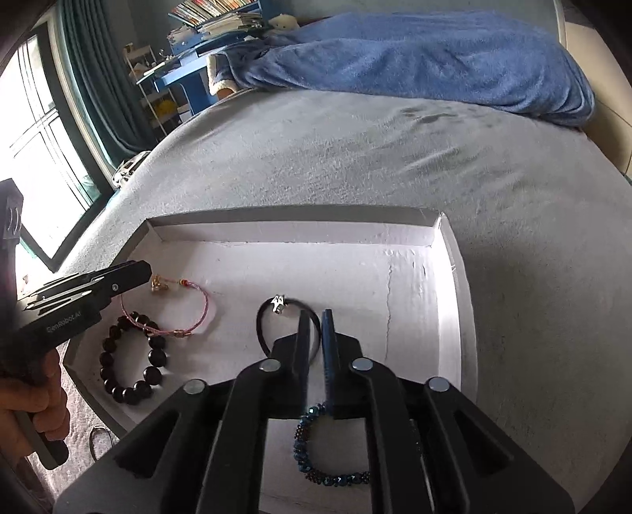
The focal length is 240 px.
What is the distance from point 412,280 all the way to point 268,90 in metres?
0.83

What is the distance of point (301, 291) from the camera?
16.7 cm

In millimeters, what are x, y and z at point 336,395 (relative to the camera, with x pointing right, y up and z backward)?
(7, -43, -68)

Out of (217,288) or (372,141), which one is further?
(372,141)

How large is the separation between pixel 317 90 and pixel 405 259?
0.72 meters

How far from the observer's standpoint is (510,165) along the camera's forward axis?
0.783 feet

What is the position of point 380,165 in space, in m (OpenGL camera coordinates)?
(0.080, 0.112, -0.268)

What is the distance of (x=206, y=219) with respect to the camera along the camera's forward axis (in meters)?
0.20

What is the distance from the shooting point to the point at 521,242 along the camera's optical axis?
0.523 feet

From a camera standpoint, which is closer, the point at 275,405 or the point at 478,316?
the point at 275,405

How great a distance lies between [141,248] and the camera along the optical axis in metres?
0.22

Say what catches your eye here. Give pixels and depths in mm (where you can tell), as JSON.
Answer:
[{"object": "white tray", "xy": [450, 285], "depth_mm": 123}, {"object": "metal ring", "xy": [97, 439]}, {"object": "blue blanket", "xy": [415, 55]}, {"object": "black bead bracelet", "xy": [130, 368]}, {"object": "pink cord bracelet", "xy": [186, 312]}, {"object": "black cord ring", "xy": [273, 320]}]

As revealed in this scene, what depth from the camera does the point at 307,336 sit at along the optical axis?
9.8cm

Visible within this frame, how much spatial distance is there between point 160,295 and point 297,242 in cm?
13.6

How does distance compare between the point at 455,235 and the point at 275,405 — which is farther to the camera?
the point at 455,235

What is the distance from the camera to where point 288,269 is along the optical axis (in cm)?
18.2

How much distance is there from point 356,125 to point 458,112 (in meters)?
0.26

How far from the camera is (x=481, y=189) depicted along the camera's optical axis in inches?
8.46
